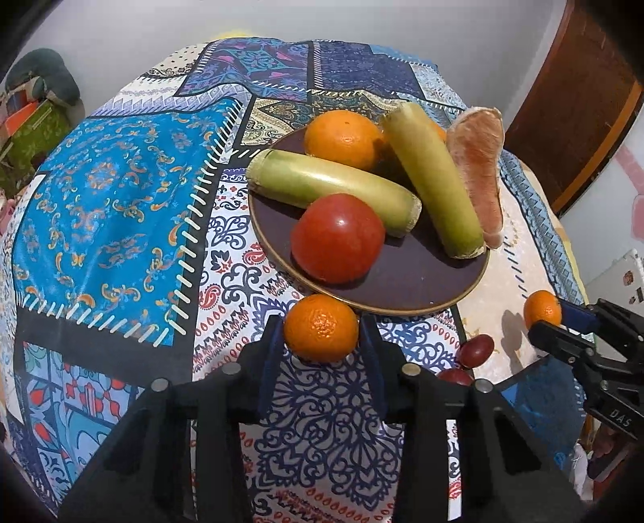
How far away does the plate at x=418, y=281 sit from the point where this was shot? 15.2 cm
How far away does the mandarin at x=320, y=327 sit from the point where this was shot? 10.8 cm
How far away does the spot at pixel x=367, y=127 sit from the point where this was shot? 16.4 cm
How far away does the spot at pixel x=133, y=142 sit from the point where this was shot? 17.0 cm
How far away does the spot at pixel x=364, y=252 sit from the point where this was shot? 12.0 cm
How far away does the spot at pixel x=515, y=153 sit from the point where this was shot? 143.7 cm
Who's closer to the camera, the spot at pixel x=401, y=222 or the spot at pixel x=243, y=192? the spot at pixel x=401, y=222
